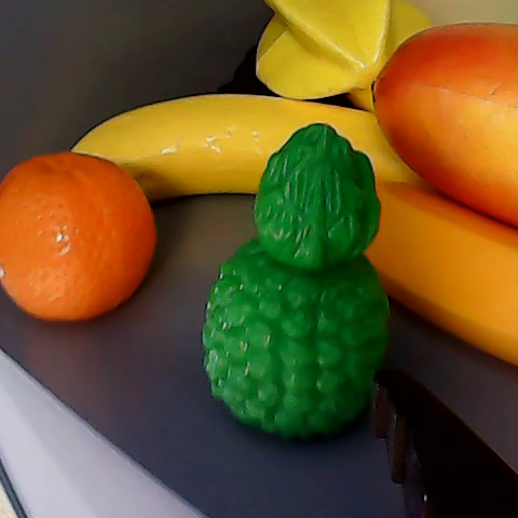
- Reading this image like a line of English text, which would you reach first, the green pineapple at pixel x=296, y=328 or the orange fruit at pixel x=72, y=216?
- the orange fruit
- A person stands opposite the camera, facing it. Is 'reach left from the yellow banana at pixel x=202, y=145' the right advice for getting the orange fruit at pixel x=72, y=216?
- no
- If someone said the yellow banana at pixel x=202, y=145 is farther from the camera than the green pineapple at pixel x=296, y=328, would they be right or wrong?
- right
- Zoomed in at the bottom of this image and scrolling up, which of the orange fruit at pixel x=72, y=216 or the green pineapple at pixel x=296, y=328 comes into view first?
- the green pineapple
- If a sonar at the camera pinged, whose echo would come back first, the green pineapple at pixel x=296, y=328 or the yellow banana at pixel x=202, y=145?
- the green pineapple
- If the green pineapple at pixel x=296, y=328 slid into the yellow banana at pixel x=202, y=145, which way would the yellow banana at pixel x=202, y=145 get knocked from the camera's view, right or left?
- left
